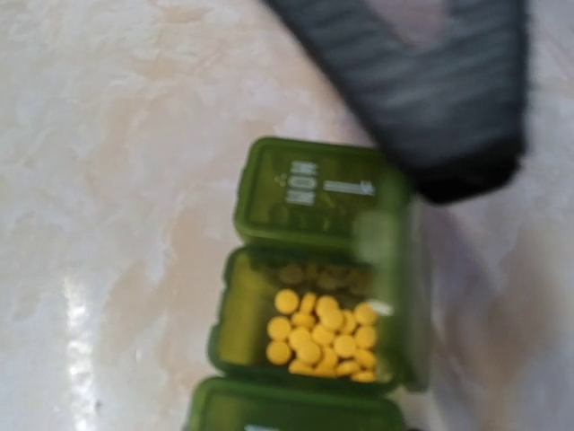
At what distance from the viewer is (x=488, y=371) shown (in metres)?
0.11

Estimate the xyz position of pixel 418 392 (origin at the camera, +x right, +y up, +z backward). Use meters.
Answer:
(0.033, -0.043, -0.105)

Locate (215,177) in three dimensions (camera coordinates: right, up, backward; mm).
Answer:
(-21, 12, -140)

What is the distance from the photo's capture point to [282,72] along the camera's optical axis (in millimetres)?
166

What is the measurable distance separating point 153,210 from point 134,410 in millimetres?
58

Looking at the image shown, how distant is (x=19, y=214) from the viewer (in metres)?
0.13

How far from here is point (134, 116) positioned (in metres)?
0.15

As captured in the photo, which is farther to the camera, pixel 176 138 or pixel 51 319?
pixel 176 138

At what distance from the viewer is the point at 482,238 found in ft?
0.42

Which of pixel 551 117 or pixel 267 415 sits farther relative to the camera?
pixel 551 117

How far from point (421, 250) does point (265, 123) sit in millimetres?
66

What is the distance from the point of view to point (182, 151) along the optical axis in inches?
5.74

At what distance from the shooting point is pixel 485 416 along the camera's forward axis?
0.333 ft

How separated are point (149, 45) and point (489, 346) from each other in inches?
6.44

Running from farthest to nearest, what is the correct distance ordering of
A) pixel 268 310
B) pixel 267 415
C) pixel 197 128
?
pixel 197 128 → pixel 268 310 → pixel 267 415

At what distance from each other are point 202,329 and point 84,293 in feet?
0.12

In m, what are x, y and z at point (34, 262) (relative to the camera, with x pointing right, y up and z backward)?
(-0.073, -0.014, -0.124)

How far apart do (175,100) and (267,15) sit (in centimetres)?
6.1

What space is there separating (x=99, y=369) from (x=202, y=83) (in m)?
0.10

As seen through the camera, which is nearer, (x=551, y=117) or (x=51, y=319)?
(x=51, y=319)

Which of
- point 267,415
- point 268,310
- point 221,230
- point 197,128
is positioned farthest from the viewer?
point 197,128

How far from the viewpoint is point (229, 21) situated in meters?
0.18

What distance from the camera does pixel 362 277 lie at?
101 millimetres
